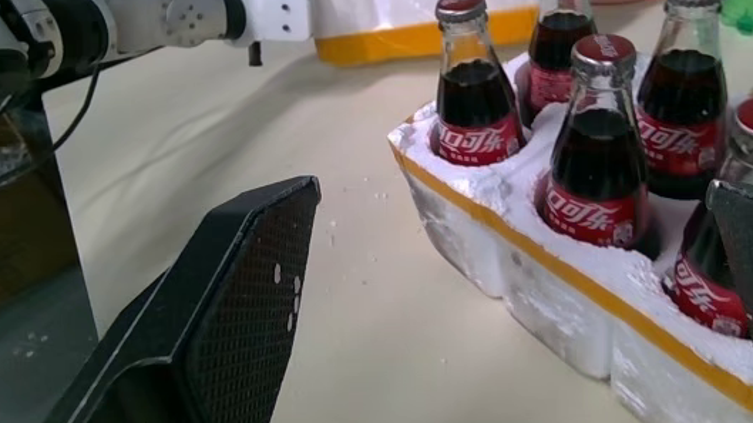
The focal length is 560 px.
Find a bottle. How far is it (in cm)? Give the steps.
Location: (682, 101)
Edges: (641, 86), (725, 86)
Size in pixels = 725 - 641 = 84 px
Real size ~ 4.1 cm
Depth = focal length * real size / size in pixels = 560 * 4.1 / 84 = 27.3 cm
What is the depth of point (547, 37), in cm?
36.1
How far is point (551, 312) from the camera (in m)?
0.287
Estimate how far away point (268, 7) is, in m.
0.550
